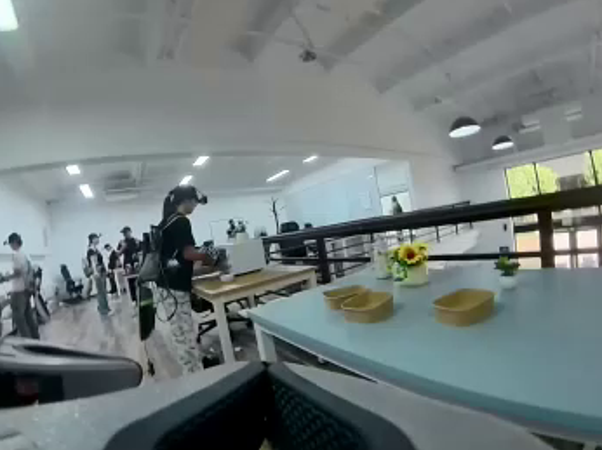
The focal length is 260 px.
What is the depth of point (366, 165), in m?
5.324
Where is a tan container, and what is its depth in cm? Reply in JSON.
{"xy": [362, 310], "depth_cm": 70.9}
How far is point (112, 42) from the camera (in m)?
2.385
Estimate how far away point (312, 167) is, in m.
5.391
